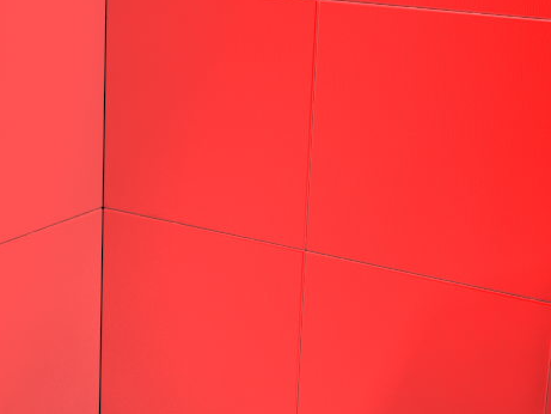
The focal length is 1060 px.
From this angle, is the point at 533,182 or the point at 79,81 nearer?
the point at 533,182

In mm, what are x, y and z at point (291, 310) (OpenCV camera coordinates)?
(31, 207, 2170)

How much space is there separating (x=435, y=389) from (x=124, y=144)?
0.82 meters

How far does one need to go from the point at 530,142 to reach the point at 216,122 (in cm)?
64

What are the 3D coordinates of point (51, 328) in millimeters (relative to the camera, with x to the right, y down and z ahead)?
(-471, 253, 2268)

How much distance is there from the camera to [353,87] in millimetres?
1992

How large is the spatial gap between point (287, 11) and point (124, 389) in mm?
954

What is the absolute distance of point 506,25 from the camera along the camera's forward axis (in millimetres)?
1824

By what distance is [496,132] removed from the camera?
188 centimetres

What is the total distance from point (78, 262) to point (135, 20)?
1.76ft

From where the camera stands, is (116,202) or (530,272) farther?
(116,202)

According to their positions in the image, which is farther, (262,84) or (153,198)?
(153,198)

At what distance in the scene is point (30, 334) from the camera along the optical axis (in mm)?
2208

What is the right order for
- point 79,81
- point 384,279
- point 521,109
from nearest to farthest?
point 521,109, point 384,279, point 79,81

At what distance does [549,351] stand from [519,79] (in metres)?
0.49

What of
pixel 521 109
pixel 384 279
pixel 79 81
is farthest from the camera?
pixel 79 81

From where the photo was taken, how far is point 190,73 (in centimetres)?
216

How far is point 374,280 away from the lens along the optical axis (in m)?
2.06

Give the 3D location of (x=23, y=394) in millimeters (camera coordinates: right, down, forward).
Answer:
(-517, 381, 2223)

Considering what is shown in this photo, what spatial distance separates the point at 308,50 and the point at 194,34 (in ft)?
0.86

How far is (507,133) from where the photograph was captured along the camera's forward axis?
6.13 ft

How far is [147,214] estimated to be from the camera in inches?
90.3

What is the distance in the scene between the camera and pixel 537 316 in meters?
1.92
